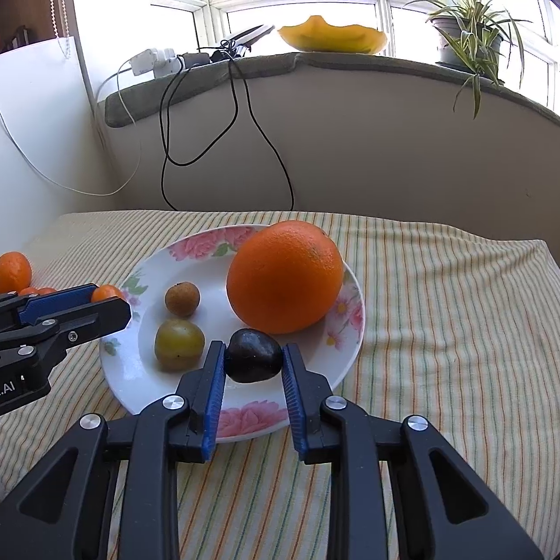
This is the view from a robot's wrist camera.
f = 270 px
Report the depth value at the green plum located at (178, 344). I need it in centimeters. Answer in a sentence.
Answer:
Relative to the camera, the green plum located at (178, 344) sits at a depth of 15.6 centimeters.
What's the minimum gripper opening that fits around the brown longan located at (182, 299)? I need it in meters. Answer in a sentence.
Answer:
In reality, the brown longan located at (182, 299) is 0.025 meters wide.
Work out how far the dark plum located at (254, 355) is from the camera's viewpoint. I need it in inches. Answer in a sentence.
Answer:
The dark plum located at (254, 355) has a depth from the camera of 4.3 inches.
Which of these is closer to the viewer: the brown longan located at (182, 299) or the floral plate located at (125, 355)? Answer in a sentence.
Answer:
When the brown longan located at (182, 299) and the floral plate located at (125, 355) are compared by distance to the camera, the closer is the floral plate.
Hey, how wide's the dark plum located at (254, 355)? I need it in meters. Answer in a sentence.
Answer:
In reality, the dark plum located at (254, 355) is 0.024 meters wide.
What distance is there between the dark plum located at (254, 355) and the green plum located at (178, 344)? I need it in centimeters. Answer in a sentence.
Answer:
Going straight from the dark plum located at (254, 355) to the green plum located at (178, 344) covers 6.5 centimeters.
